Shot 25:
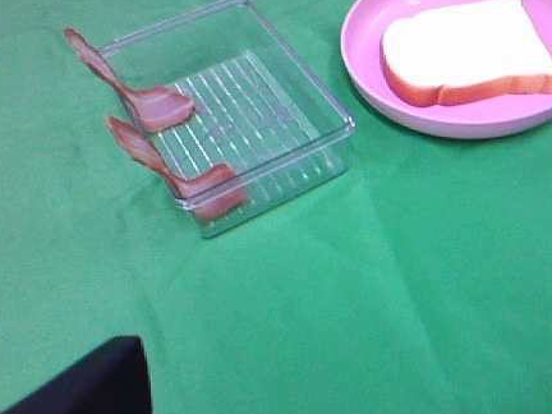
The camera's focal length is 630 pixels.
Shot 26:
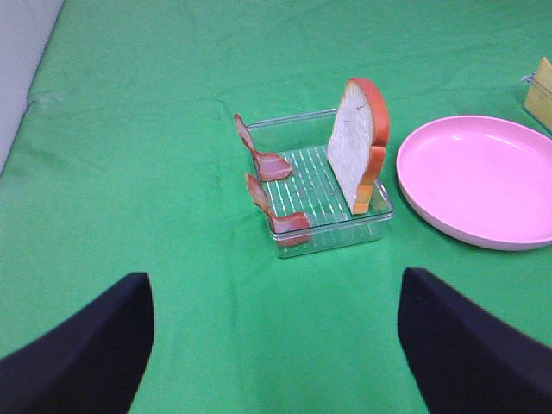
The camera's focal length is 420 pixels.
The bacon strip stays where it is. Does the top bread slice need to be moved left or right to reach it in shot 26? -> Left
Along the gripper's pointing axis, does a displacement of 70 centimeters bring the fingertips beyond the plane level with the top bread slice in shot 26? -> Yes
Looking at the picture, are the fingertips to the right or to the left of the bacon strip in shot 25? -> Right
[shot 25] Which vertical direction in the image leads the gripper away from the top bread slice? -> Down
